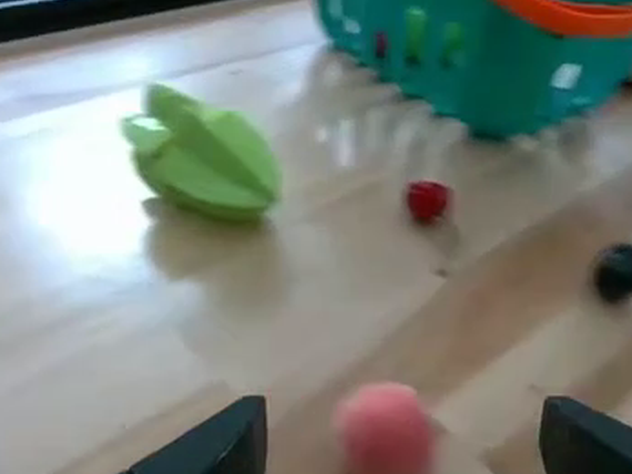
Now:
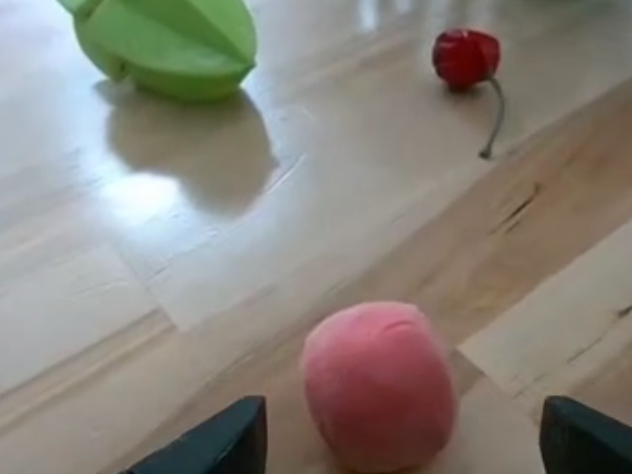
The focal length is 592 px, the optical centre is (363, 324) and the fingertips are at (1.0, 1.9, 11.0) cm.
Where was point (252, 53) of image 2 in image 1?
[277, 193]
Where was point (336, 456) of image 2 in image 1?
out of view
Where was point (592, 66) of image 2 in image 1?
[517, 205]
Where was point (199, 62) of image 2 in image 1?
[235, 196]
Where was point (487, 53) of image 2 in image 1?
[441, 199]
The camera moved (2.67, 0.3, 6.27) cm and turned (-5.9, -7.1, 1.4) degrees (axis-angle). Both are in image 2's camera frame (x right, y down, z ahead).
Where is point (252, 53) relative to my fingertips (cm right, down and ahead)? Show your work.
Same point in image 1: (277, 193)
Lens distortion: small
Without the rotation = (277, 193) rotated by (5.9, 7.1, -1.4) degrees = (346, 130)
Shift in x = 346 - 252 = 94 px
Pixels from centre = 346 - 363 = -17 px
Depth = (focal length * move right - pixels from centre * move ahead) / shift = (592 * 2.67 - (-17) * 6.27) / 94 = (1580.64 - (-106.59)) / 94 = 1687.23 / 94 = 17.9 cm
Right of the camera = (x - centre x) * depth / focal length = (252 - 363) * 17.9 / 592 = -3.4 cm
Down from the camera = (y - centre y) * depth / focal length = (53 - 324) * 17.9 / 592 = -8.2 cm
From the fingertips = (right, down, depth) - fingertips = (-3.4, -8.2, 17.9) - (1.0, 1.9, 11.0) = (-4.4, -10.1, 6.9) cm
Is that point where the fingertips would close? no
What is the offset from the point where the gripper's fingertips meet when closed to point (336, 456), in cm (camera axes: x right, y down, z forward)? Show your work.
Same point in image 1: out of view, so can't triangulate
Estimated depth: about 11.3 cm
Right of the camera = (x - centre x) * depth / focal length = (336 - 363) * 11.3 / 592 = -0.5 cm
Down from the camera = (y - centre y) * depth / focal length = (456 - 324) * 11.3 / 592 = 2.5 cm
From the fingertips = (right, down, depth) - fingertips = (-0.5, 2.5, 11.3) - (1.0, 1.9, 11.0) = (-1.5, 0.6, 0.3) cm
Is that point where the fingertips would close? yes
